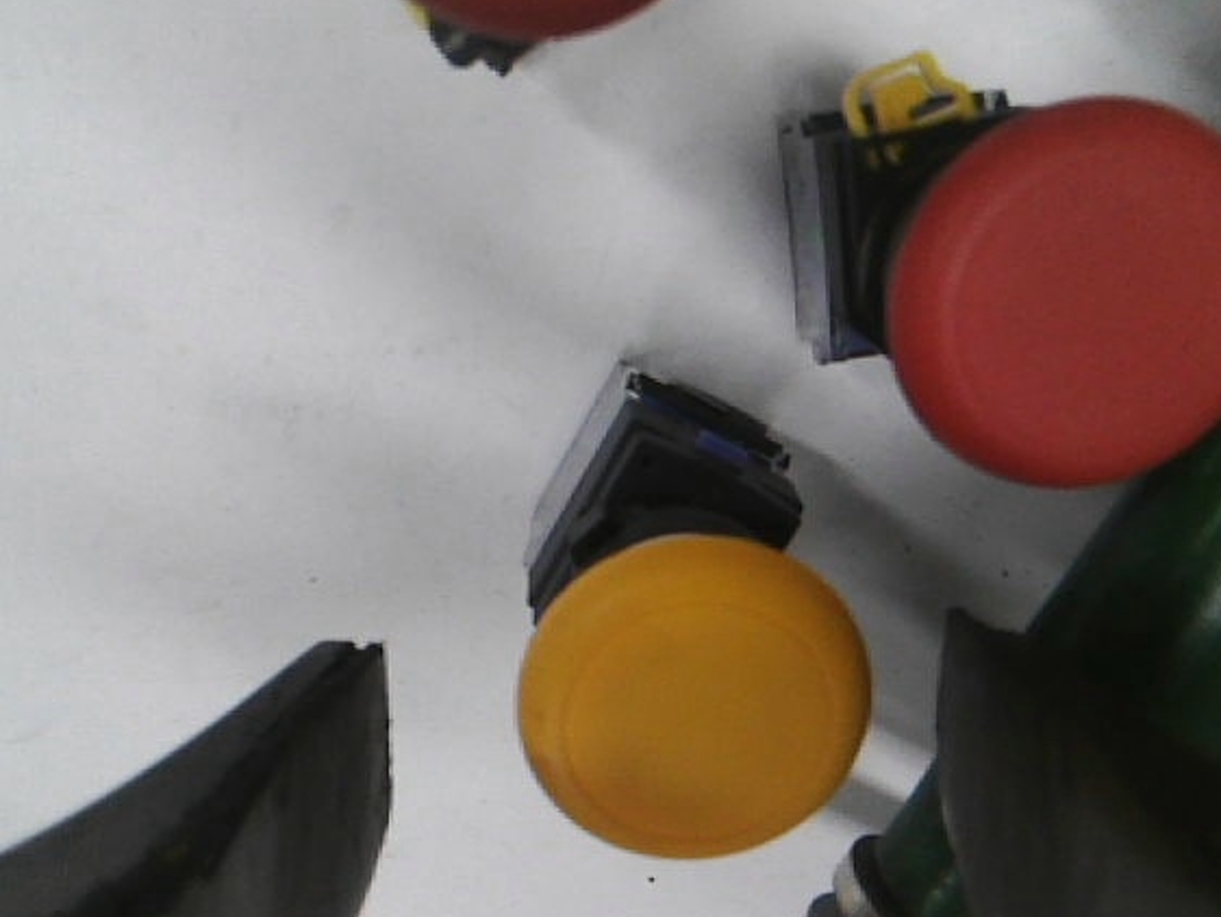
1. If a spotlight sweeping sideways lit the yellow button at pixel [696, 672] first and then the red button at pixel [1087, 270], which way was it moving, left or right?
right
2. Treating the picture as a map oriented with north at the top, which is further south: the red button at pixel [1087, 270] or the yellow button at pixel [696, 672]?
the yellow button
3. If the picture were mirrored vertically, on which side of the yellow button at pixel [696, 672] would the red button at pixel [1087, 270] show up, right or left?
right
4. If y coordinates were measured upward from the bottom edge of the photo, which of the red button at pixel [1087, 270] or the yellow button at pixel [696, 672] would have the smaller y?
the yellow button
